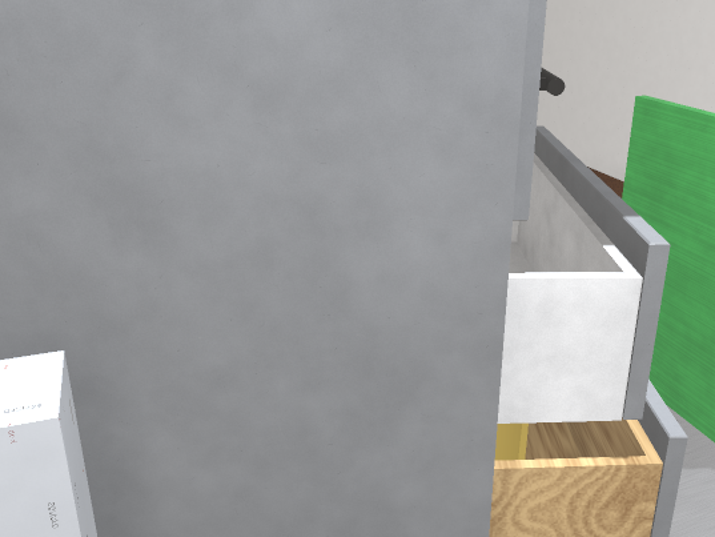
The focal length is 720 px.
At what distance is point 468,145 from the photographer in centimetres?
34.5

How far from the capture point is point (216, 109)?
0.34 m

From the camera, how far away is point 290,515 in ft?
1.42

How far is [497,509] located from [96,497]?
23.5 cm

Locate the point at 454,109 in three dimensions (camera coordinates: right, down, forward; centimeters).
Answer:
(4.6, -7.5, 33.8)

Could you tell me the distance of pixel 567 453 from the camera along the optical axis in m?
0.59

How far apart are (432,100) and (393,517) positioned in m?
0.25

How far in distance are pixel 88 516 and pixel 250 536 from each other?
95 millimetres

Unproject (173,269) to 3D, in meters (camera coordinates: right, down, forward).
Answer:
(-0.090, 0.000, 0.373)

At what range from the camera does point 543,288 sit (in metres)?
0.39

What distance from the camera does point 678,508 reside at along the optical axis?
54.6 cm

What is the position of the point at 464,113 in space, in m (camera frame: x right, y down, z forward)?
(0.051, -0.074, 0.339)

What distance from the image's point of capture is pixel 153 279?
1.230 ft

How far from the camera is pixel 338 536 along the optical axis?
0.44 meters

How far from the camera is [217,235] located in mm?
365

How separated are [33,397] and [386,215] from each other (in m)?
0.18

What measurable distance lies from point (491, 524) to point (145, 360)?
0.23 meters
